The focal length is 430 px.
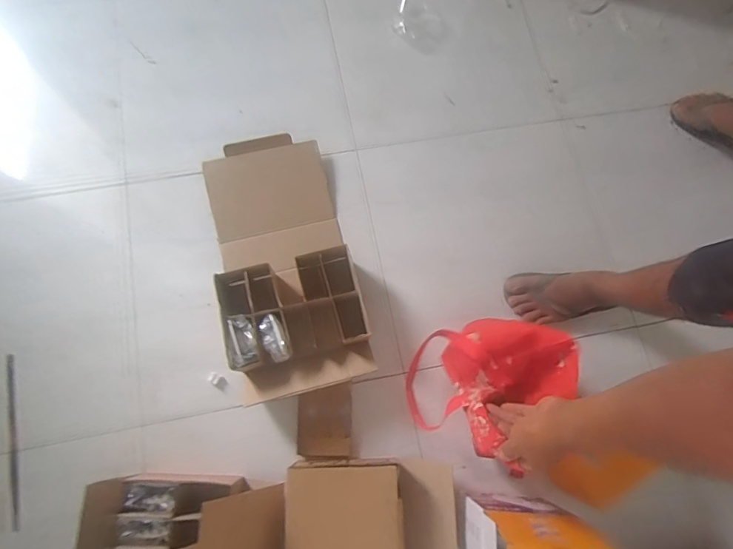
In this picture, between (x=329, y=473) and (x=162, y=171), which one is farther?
(x=162, y=171)

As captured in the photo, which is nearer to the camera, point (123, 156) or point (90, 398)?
point (90, 398)

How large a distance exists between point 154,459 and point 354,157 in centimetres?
71.6

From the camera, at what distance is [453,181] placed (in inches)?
38.07

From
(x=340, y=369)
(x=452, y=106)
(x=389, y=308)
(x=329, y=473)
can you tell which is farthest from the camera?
(x=452, y=106)

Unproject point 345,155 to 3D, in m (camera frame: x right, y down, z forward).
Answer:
(-0.047, -0.262, 0.952)

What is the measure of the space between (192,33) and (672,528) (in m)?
1.428

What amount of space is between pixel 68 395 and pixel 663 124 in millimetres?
1384

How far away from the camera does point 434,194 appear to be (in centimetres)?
96.0

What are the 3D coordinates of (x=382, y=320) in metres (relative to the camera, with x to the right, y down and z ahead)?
(0.032, 0.093, 0.878)

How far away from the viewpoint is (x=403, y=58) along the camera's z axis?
101.8 centimetres

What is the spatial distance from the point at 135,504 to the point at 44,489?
0.207m

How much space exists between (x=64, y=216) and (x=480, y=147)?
905 millimetres

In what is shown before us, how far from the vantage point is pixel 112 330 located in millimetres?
822

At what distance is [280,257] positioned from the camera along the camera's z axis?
894 millimetres

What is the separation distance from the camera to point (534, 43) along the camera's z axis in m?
1.048

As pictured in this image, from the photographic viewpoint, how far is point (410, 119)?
987mm

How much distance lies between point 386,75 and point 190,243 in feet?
1.907

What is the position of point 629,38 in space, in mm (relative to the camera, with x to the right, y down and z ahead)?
(654, -586, 1071)

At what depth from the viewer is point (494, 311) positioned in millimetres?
898

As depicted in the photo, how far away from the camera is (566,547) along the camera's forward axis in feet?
1.867

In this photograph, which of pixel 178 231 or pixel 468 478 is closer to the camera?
pixel 468 478

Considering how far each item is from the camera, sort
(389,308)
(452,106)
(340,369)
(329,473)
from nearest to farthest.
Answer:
(329,473)
(340,369)
(389,308)
(452,106)
